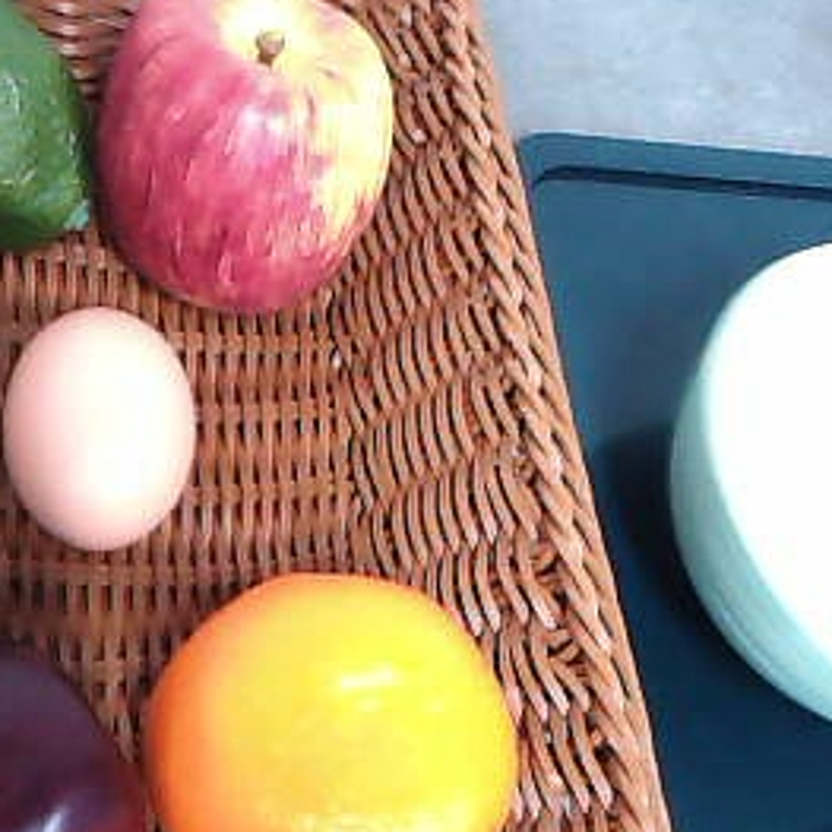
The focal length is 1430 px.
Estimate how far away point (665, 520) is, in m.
0.409
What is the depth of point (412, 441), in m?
0.359
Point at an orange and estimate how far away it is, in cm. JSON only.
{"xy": [327, 735], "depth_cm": 27.8}
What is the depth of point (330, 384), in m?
0.382
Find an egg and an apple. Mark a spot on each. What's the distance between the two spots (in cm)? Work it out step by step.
Egg: at (96, 409), depth ≈ 31.4 cm
Apple: at (251, 102), depth ≈ 31.8 cm
Gap in the image plane ≈ 7.6 cm
Depth gap = 31.8 - 31.4 = 0.4 cm
Distance = √(gap in the image plane² + depth gap²) = √(7.6² + 0.4²) = 7.6 cm
